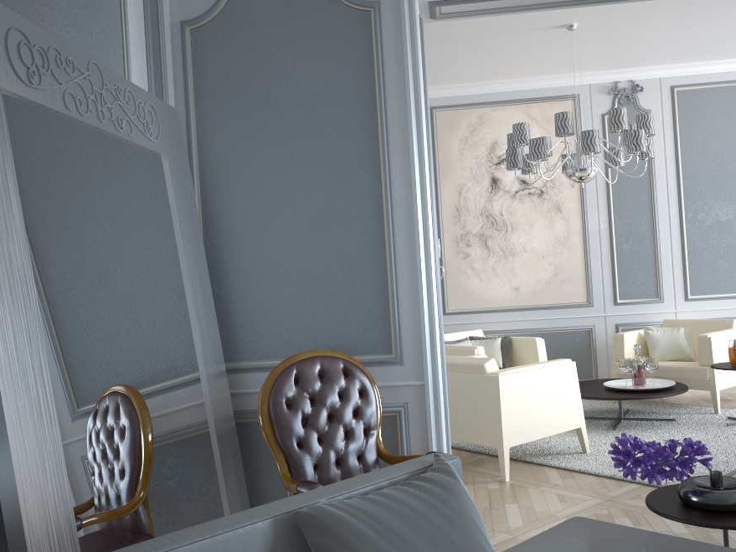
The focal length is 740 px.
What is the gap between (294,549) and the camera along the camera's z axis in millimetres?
1320

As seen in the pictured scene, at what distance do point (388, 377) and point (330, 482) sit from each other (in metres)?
0.51

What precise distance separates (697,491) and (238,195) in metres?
1.96

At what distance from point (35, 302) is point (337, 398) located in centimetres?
125

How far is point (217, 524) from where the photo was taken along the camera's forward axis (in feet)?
4.13

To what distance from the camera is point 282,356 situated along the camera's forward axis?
9.80 ft

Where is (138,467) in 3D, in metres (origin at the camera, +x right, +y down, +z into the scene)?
(-0.64, 0.54, 2.09)

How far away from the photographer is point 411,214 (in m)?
2.92

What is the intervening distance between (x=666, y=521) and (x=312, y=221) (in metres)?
1.92

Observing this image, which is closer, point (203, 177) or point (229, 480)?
point (229, 480)

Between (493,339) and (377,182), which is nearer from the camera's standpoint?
(377,182)

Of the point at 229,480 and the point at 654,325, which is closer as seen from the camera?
the point at 229,480

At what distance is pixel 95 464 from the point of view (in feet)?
6.13

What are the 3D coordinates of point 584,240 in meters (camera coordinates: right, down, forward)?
(1.87, -0.30, 6.39)

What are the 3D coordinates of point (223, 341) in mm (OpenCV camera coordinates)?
(-583, 265, 3017)

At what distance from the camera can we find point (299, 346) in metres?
2.98

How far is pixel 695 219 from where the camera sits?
6.28 meters

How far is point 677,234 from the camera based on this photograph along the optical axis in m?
6.30

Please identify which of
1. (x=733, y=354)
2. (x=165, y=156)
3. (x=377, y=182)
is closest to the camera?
(x=165, y=156)

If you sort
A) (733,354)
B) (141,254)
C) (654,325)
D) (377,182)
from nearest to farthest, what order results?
(141,254) → (377,182) → (733,354) → (654,325)

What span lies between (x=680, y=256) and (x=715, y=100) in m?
1.36

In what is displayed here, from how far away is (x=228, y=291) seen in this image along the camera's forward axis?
3.01 m

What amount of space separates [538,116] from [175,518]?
5.12m
